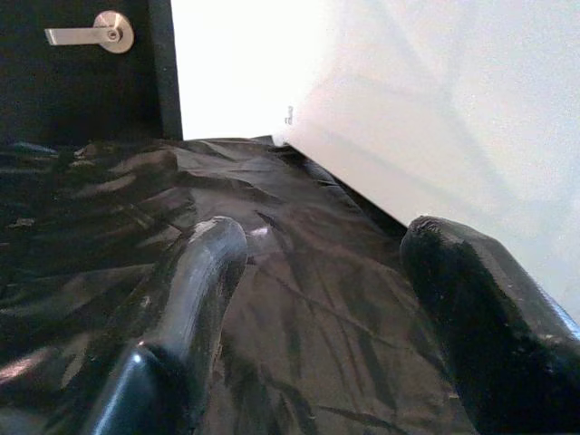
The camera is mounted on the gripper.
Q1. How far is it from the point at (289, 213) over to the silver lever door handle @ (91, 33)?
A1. Around 40.0 cm, point to point.

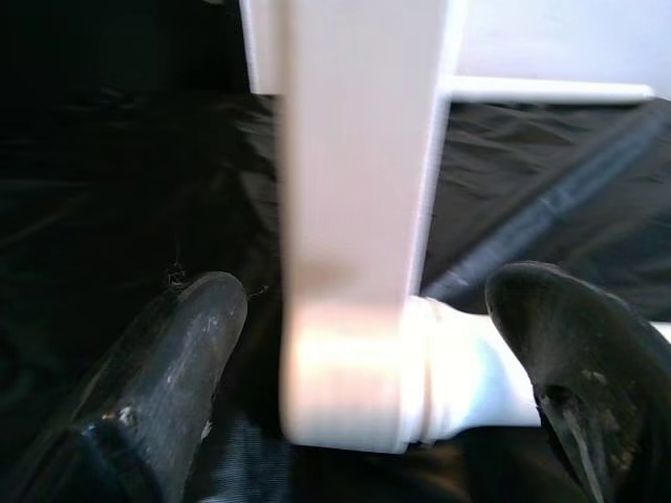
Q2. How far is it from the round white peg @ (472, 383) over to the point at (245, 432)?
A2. Around 7.0 cm, point to point.

